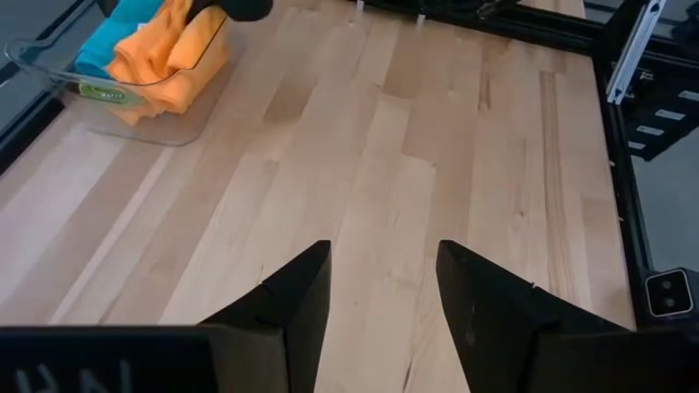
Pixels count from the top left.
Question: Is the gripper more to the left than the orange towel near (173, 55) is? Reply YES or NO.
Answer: NO

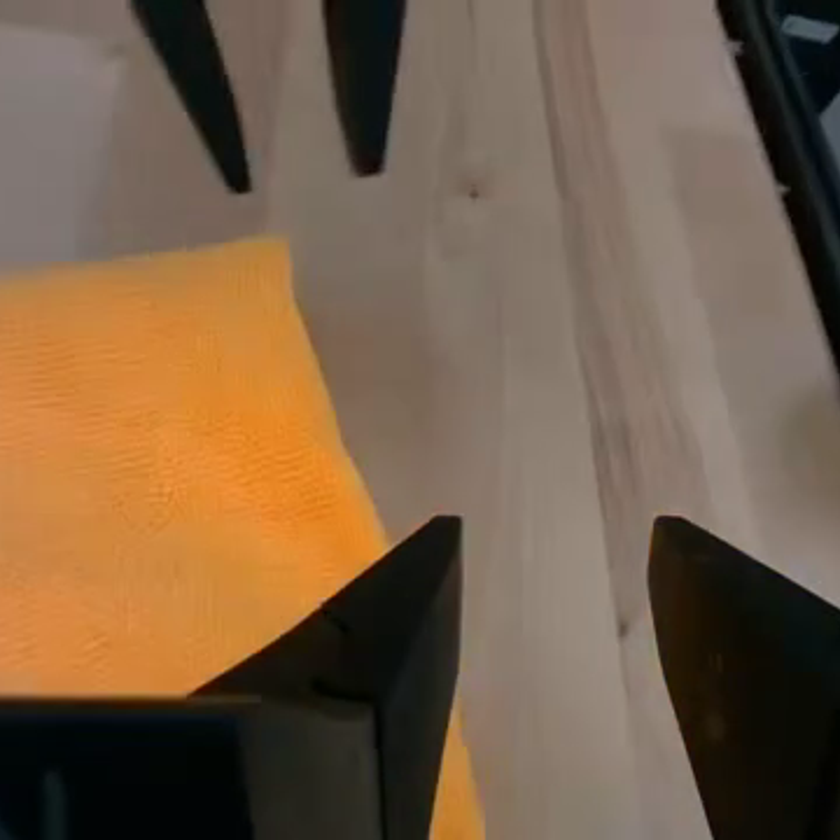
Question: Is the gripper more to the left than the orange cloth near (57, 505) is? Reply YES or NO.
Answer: NO

